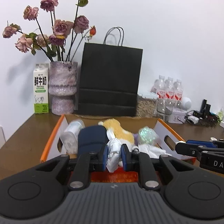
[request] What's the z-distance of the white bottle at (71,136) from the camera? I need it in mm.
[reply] about 297 mm
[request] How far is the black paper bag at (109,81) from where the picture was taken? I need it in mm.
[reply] about 531 mm
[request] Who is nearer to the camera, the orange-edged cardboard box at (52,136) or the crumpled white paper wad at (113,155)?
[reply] the crumpled white paper wad
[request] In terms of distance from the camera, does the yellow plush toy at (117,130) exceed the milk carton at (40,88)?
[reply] no
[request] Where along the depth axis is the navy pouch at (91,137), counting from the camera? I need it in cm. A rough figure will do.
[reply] about 28 cm
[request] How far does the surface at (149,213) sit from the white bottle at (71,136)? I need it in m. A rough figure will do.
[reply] about 0.28 m
